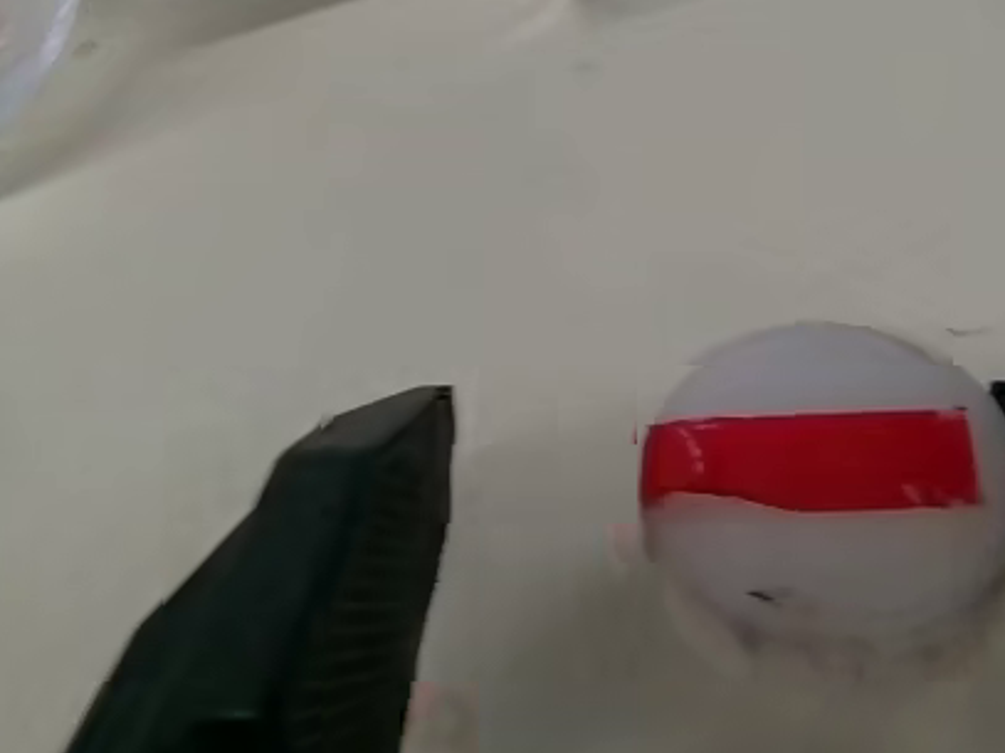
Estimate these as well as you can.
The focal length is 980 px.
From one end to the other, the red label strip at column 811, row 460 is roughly 2.9 centimeters.
